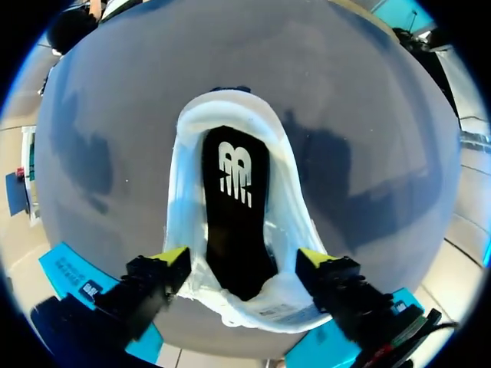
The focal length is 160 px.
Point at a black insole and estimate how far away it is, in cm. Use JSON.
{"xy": [235, 157], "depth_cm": 13.7}
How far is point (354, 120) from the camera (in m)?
0.165
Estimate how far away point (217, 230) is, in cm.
15.5
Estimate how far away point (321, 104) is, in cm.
16.4
